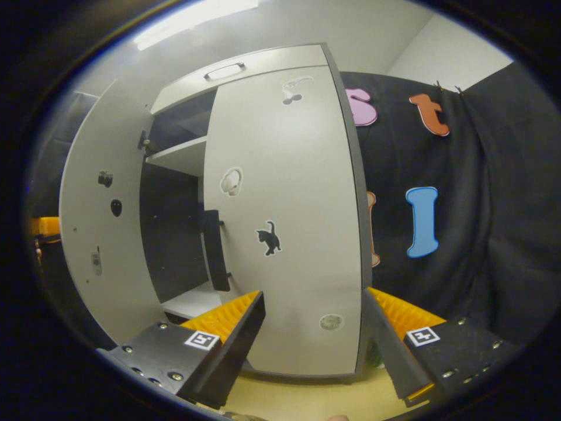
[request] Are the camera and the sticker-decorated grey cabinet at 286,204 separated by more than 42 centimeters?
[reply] No.
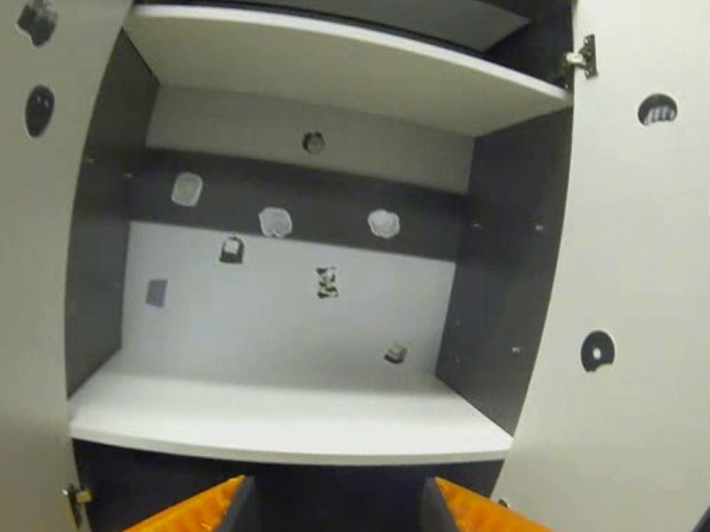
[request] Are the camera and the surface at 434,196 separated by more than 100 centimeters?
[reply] No.
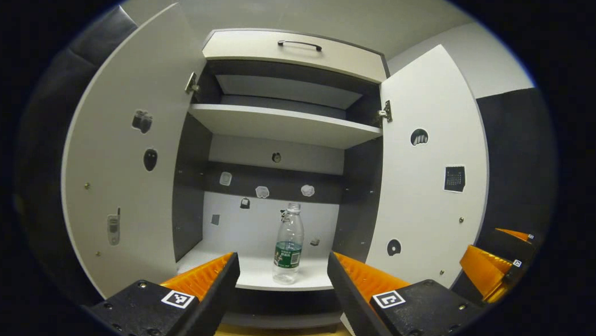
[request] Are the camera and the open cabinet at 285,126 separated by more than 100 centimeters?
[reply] No.
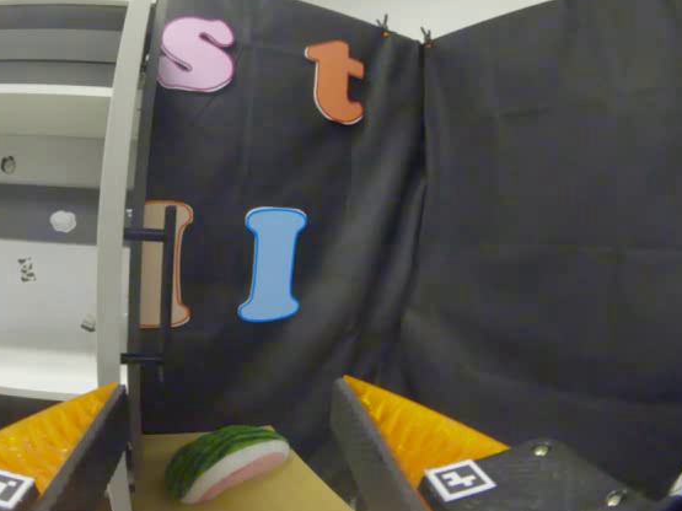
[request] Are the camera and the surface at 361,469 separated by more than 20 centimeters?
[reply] No.
